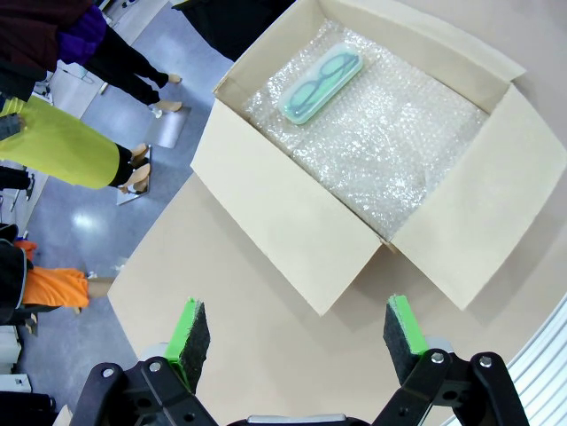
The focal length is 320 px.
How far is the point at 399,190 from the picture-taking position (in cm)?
41.6

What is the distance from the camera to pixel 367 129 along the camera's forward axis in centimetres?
45.8

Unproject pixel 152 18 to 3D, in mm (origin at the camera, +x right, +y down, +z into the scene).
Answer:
(-1362, -2091, 2712)

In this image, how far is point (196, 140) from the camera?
1.888 metres

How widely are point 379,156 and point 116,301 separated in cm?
61.3

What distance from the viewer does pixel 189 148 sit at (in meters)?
1.896

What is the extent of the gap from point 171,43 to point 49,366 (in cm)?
307.7

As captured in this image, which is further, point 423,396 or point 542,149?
point 542,149

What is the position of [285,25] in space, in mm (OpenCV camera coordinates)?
(5, -330, 483)

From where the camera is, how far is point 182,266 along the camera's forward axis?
1.874 ft

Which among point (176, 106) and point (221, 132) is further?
point (176, 106)

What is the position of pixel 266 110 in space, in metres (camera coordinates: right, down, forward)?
(-0.029, -0.187, 0.536)

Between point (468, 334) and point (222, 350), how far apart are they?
379mm

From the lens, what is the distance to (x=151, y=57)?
2438 millimetres

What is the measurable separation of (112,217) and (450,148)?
2.249 metres

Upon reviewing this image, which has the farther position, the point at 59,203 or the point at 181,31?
the point at 59,203

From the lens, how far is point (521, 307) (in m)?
0.323

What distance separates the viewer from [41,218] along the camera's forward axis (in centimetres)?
273.6

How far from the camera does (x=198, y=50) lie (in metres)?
2.154

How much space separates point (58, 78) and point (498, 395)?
17.386 ft

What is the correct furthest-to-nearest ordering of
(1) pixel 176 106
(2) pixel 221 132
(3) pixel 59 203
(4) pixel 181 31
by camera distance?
(3) pixel 59 203, (4) pixel 181 31, (1) pixel 176 106, (2) pixel 221 132

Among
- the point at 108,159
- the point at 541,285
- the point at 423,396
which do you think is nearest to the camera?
the point at 423,396

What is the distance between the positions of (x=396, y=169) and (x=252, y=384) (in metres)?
0.392
